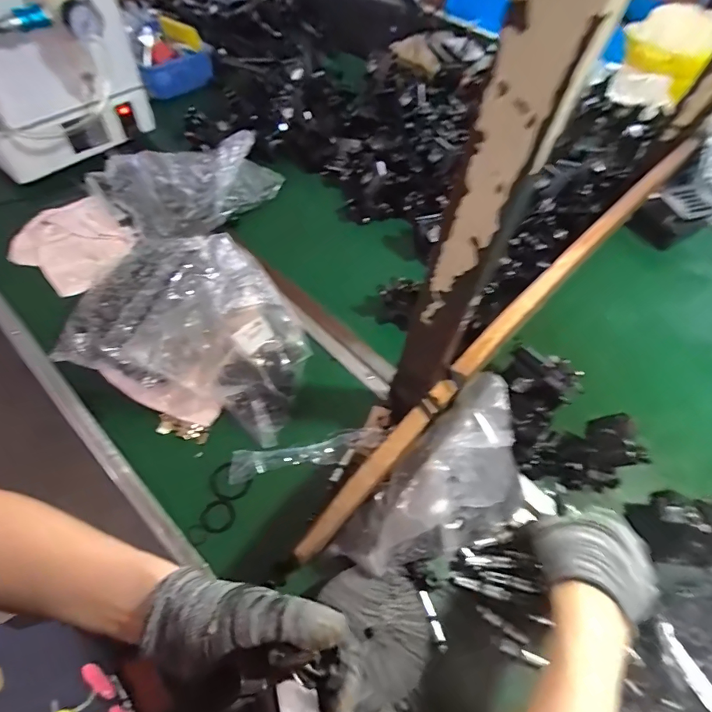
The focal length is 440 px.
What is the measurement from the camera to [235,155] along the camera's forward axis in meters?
0.590

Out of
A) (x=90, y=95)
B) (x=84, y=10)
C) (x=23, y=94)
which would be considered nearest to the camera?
(x=84, y=10)

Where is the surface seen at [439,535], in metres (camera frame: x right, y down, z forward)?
(0.077, 0.164, 0.400)

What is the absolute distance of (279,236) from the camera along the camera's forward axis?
645mm

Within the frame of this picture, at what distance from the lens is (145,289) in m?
0.460

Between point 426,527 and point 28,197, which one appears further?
point 28,197

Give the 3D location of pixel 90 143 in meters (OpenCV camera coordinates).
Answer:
(-0.315, -0.252, 0.518)

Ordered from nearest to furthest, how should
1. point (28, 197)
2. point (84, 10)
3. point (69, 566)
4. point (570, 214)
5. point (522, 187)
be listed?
point (522, 187), point (69, 566), point (84, 10), point (28, 197), point (570, 214)

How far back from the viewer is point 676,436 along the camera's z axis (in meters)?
0.494

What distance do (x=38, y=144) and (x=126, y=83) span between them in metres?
0.117

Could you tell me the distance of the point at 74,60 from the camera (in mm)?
391

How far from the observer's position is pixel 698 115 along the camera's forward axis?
0.609 metres

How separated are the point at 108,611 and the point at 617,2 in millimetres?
406

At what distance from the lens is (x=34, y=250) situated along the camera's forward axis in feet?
1.625

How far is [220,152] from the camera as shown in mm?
592

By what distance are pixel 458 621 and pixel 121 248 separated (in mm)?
545

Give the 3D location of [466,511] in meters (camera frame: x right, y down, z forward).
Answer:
(0.102, 0.144, 0.405)

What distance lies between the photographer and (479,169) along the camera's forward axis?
0.230 metres

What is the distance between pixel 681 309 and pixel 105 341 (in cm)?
70.5

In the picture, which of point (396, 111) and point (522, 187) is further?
point (396, 111)

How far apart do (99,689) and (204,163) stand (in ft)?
1.823

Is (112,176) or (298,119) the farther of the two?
(298,119)

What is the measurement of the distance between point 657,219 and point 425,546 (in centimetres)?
57.0
